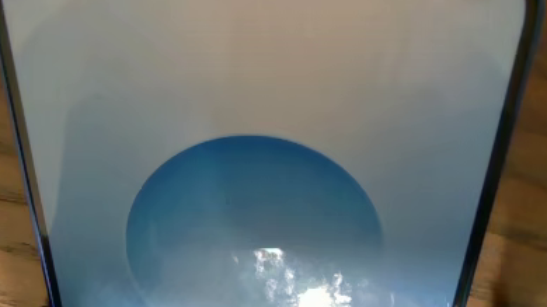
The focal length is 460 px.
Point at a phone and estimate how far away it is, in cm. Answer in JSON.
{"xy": [265, 76], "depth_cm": 6.8}
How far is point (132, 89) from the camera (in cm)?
6.9
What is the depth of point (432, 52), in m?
0.07
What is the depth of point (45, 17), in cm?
6.6
